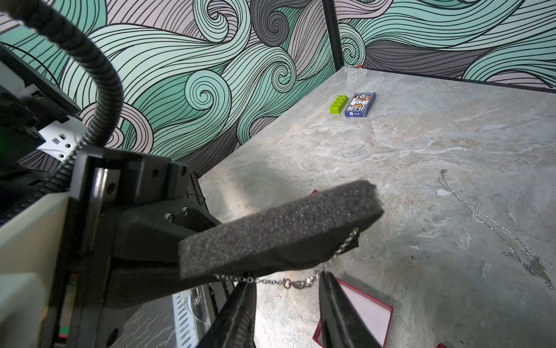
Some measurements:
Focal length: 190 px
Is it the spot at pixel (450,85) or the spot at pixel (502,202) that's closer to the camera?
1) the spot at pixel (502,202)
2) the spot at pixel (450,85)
1
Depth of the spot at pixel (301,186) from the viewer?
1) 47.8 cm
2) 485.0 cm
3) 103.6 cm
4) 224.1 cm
1
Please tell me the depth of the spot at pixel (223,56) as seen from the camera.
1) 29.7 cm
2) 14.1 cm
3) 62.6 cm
3
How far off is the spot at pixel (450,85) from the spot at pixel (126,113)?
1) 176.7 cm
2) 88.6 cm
2
